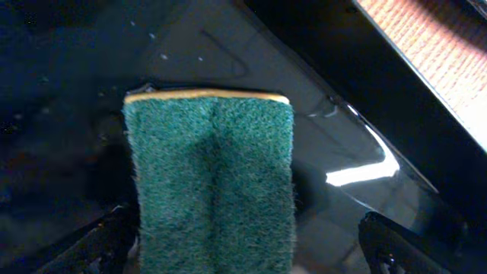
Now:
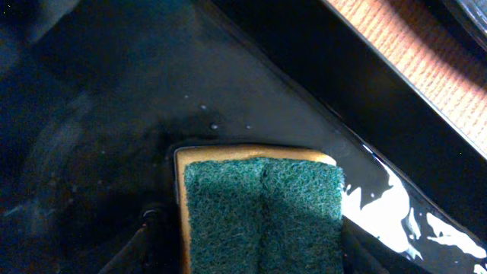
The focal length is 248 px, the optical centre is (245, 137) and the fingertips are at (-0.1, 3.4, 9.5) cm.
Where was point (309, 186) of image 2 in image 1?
[257, 123]
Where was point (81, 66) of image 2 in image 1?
out of view
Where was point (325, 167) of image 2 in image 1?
[273, 104]
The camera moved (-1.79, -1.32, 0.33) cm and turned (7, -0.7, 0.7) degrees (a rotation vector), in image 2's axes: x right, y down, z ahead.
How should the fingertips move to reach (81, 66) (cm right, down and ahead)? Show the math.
Same point in image 1: out of view, so can't triangulate
Depth by eye: about 9.4 cm
Right of the camera = (x - centre x) * depth / focal length = (81 - 245) * 9.4 / 248 = -6.2 cm
Down from the camera = (y - centre y) * depth / focal length = (66 - 137) * 9.4 / 248 = -2.7 cm
Offset = (right, down, depth) - fingertips = (-6.2, -2.7, 9.4) - (-0.1, 3.4, 9.5) = (-6.1, -6.1, -0.1) cm
If I closed now, would that point be between the fingertips? no
